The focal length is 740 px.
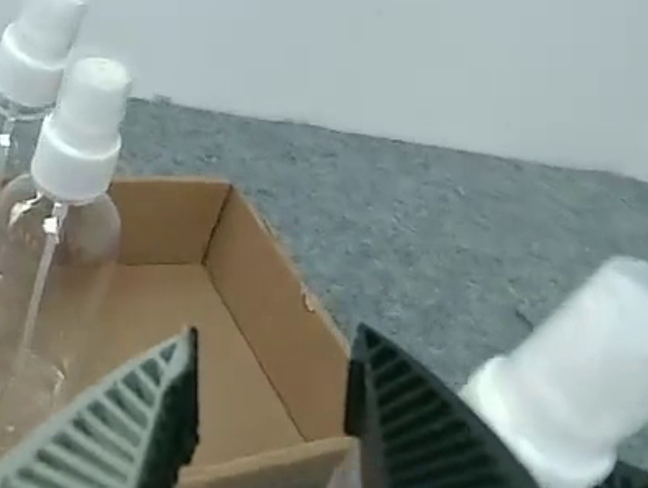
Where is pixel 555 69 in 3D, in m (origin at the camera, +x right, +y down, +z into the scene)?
(0.200, -0.151, 0.654)

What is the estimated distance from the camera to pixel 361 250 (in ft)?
1.52

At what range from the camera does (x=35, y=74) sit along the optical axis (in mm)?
224

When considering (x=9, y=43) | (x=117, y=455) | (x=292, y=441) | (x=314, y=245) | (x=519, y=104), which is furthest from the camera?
(x=519, y=104)

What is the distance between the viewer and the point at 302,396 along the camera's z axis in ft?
1.04

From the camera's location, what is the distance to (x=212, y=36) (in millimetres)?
498

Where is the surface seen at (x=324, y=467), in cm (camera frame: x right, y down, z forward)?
(0.0, 7.5, 25.0)

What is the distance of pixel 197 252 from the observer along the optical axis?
37.4 centimetres

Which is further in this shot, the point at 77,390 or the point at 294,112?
the point at 294,112

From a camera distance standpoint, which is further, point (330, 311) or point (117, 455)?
point (330, 311)

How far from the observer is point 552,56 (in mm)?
641

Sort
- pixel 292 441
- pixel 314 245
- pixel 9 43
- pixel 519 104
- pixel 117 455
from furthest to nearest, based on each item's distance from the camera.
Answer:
pixel 519 104 > pixel 314 245 > pixel 292 441 > pixel 9 43 > pixel 117 455

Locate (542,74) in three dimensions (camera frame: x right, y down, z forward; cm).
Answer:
(18.8, -14.6, 65.2)

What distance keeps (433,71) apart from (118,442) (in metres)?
0.54

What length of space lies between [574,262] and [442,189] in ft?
0.37

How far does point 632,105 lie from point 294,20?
38.4 cm

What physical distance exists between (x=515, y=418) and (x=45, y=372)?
18.3 centimetres

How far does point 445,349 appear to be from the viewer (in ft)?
1.36

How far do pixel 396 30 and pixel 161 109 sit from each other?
0.615 ft

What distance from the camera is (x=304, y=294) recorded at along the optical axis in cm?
31.8

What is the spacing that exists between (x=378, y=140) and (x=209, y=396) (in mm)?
350

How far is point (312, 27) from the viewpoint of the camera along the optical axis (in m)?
0.53

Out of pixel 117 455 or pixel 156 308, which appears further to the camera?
pixel 156 308
